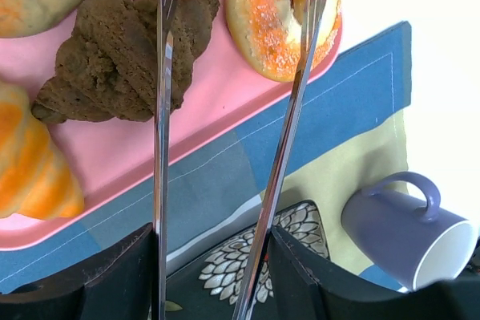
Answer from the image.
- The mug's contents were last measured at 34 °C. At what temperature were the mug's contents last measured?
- The mug's contents were last measured at 34 °C.
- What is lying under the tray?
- The tray is on a cloth with blue and pale yellow-green patches.
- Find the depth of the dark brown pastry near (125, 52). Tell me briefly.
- The dark brown pastry near (125, 52) lies at roughly 16.4 centimetres from the camera.
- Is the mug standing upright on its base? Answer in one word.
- No
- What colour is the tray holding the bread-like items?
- Pink
